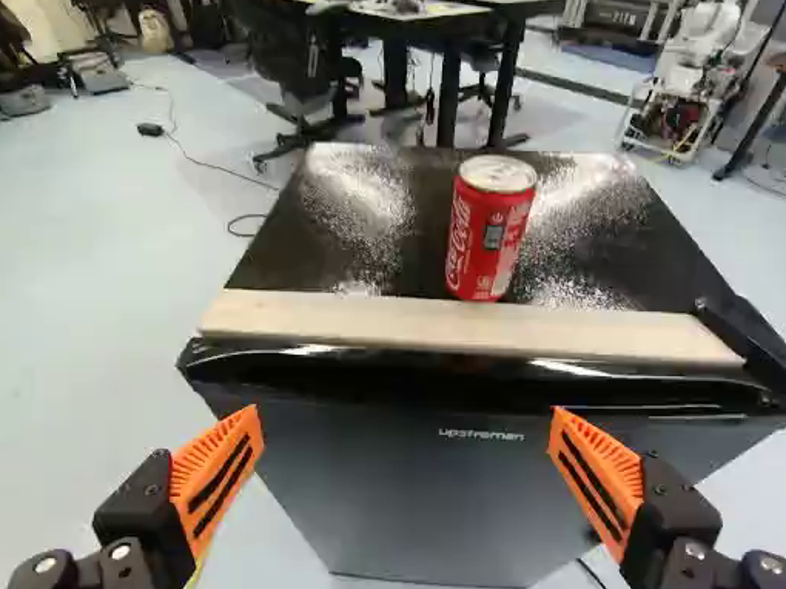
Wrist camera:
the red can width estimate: 0.05m
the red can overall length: 0.11m
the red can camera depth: 0.25m
